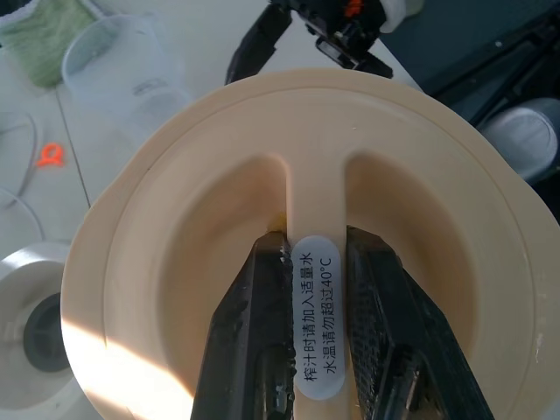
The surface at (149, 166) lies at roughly 100 mm from the camera.
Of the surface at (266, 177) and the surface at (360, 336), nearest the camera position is the surface at (360, 336).
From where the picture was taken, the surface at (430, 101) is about 104 mm away.
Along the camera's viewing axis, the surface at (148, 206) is 95 mm out.
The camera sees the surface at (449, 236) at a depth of 98 mm.
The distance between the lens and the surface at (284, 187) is 99 mm.
